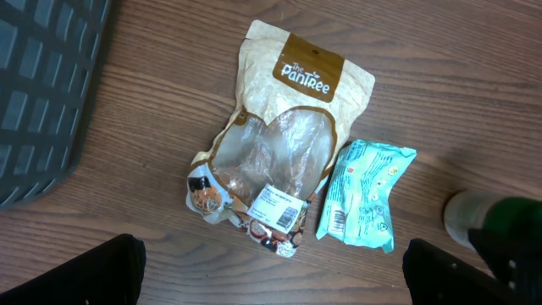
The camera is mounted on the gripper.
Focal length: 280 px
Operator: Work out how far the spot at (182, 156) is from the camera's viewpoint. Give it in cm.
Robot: 30.3 cm.
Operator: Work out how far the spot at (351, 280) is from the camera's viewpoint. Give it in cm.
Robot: 31.7 cm.
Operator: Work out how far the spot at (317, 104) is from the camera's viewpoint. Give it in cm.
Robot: 28.6 cm.
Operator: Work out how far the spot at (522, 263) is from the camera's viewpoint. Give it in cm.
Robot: 20.4 cm.
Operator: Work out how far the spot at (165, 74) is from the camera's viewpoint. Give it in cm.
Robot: 30.3 cm.
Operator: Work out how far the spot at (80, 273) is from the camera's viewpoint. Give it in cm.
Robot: 6.9 cm.
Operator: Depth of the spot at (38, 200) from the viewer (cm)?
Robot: Maybe 28.9 cm.
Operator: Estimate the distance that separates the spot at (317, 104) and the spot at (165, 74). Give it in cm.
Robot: ~16.9 cm
